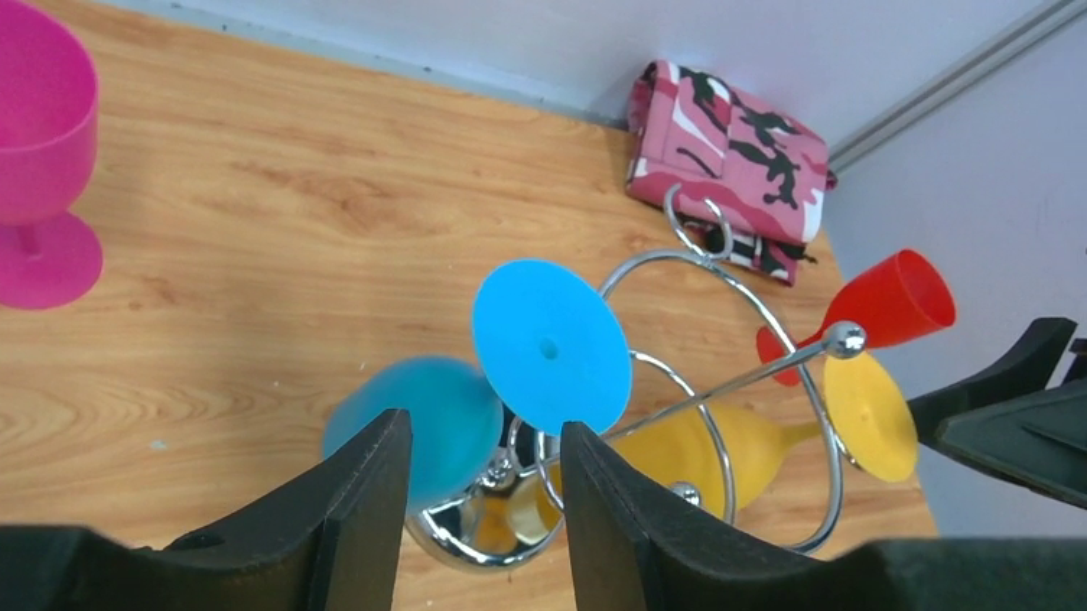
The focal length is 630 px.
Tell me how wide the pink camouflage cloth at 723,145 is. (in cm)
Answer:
24.8 cm.
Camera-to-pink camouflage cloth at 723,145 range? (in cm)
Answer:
67.6 cm.
